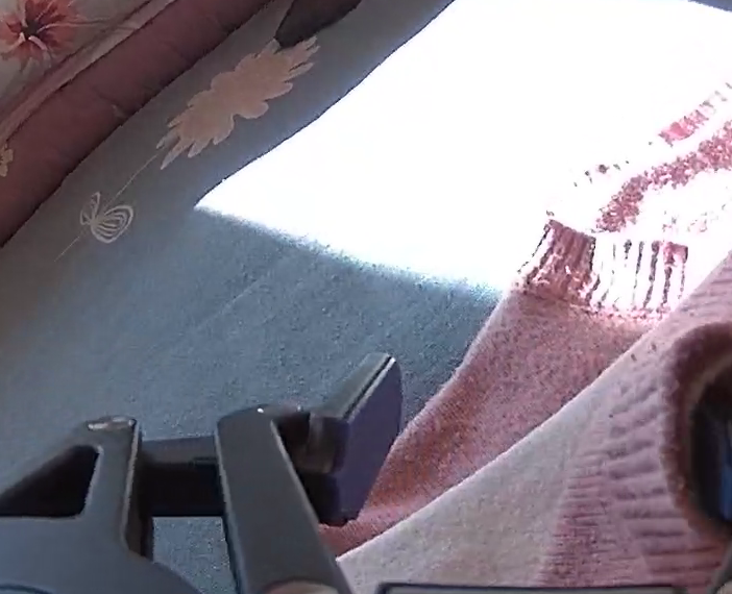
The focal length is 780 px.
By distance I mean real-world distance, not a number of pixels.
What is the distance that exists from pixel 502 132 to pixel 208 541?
0.674ft

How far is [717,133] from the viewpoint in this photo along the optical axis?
0.24m

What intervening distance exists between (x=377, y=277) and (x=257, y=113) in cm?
24.6

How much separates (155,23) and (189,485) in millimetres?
674

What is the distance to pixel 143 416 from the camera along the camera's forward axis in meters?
0.35

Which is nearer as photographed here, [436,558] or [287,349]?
[436,558]

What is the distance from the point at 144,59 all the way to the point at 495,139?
487 mm

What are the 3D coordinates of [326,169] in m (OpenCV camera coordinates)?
(-0.021, -0.065, 0.400)

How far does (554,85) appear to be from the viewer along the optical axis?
1.064 ft

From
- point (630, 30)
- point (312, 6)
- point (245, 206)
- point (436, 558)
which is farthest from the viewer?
point (312, 6)

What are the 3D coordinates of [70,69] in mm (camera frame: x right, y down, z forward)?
(-293, -205, 691)

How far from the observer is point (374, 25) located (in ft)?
1.65

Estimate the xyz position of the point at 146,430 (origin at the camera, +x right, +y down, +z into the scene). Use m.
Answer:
(-0.101, 0.062, 0.343)

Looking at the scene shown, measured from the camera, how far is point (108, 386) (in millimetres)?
394

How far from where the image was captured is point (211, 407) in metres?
0.32

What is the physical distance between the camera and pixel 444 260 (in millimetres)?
295

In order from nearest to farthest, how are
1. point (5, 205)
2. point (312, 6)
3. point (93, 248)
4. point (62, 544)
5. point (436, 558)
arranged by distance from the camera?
1. point (62, 544)
2. point (436, 558)
3. point (93, 248)
4. point (312, 6)
5. point (5, 205)

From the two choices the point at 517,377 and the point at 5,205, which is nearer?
the point at 517,377

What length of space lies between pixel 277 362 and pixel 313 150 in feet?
0.49

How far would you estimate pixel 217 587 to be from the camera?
0.25m

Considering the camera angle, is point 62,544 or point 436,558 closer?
point 62,544

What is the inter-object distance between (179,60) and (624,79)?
51.7 centimetres

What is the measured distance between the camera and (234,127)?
520 millimetres
